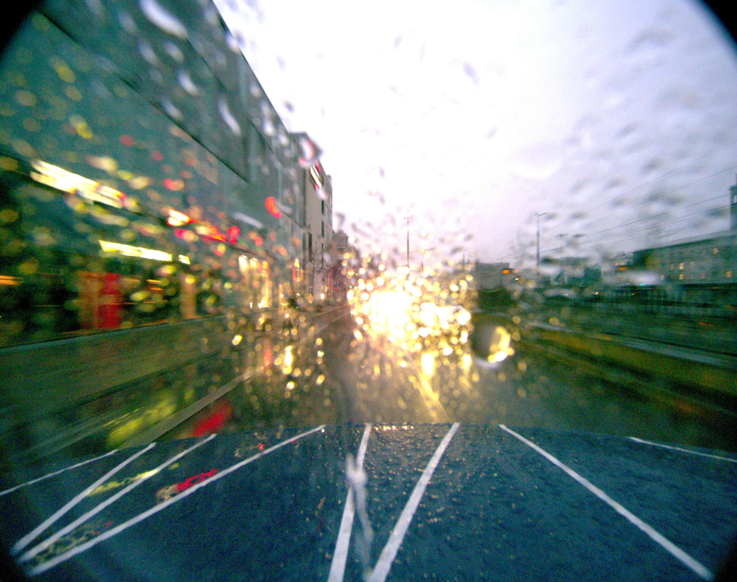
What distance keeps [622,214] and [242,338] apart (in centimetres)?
1687

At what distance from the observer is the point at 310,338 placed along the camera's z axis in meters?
9.62

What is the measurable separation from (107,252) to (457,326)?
54.2ft

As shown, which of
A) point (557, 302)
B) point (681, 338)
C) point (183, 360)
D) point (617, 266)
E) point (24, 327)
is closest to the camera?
point (557, 302)

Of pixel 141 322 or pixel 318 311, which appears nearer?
pixel 141 322

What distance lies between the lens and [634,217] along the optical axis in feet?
37.0

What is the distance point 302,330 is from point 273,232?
4.38 meters

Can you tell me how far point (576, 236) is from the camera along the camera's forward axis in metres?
16.7

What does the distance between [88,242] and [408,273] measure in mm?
40410

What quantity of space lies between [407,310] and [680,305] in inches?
370

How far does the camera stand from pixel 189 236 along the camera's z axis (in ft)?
41.9

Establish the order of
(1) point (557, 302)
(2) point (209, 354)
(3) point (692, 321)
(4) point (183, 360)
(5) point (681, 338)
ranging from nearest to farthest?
1. (1) point (557, 302)
2. (4) point (183, 360)
3. (2) point (209, 354)
4. (5) point (681, 338)
5. (3) point (692, 321)

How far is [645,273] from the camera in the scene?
42.0 m

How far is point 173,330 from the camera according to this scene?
1113 centimetres

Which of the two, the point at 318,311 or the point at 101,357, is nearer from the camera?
the point at 101,357

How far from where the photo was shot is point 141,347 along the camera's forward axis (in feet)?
26.1

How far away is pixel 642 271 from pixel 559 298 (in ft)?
177

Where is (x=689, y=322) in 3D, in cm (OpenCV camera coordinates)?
(1040, 92, 843)

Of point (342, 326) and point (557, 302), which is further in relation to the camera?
point (342, 326)

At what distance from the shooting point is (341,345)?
8284 millimetres

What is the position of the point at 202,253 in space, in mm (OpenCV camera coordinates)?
(-8567, -2090, 13212)

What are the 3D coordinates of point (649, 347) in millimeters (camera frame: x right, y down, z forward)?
(10299, 1986, 9537)

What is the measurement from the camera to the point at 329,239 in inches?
1746
